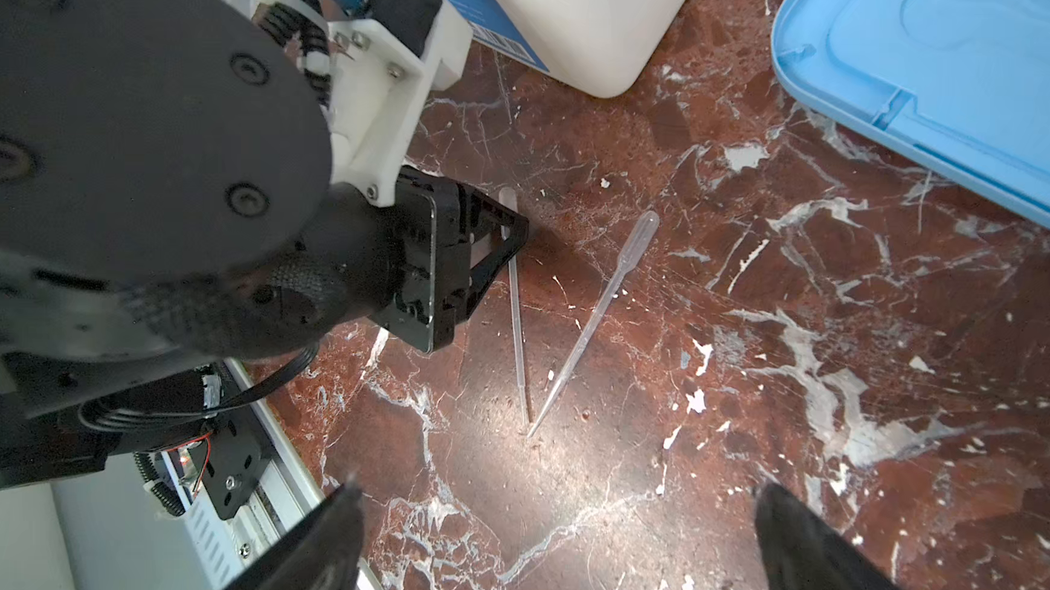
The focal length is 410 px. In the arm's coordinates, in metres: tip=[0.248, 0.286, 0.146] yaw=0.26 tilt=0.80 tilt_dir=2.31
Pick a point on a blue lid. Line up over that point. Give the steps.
Blue lid: at (958, 34)
Spot straight below the gripper: (662, 423)
Gap right in the image: about 0.145 m
Gap up in the image: about 0.164 m
Image right, in the arm's axes = (cos(yaw), sin(yaw)) = (cos(0.26), sin(0.26)) = (0.966, 0.257)
Image up, in the arm's axes = (-sin(yaw), cos(yaw)) = (-0.257, 0.966)
Move = gap right * image right + gap up * image up = 0.145 * (0.966, 0.257) + 0.164 * (-0.257, 0.966) = (0.098, 0.196) m
Target = tip + move = (0.248, 0.286) + (0.098, 0.196) = (0.346, 0.482) m
Length of the move = sqrt(0.098^2 + 0.196^2) = 0.219 m
Lined up before moving (within 0.02 m)? 0.219 >= 0.02, so no
